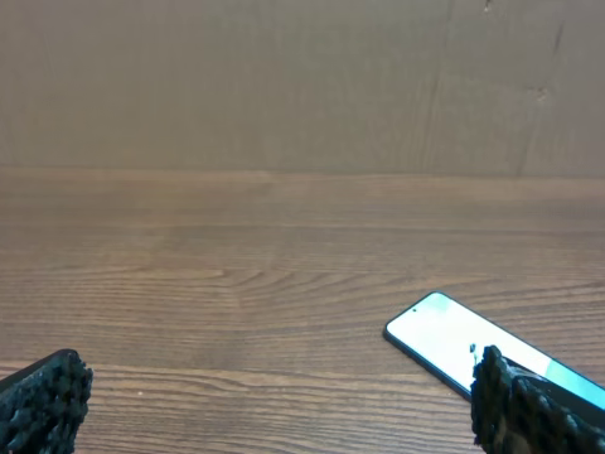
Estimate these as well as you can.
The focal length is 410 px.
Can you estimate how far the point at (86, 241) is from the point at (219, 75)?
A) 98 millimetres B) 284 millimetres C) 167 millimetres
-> B
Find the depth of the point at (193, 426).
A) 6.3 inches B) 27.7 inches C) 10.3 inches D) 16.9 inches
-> C
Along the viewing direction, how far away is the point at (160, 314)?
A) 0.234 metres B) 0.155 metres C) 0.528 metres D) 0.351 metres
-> D
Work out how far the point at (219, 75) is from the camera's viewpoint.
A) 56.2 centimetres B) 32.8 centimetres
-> A
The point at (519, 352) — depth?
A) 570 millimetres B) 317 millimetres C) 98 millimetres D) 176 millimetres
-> B
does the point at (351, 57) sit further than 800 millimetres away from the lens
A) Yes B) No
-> B
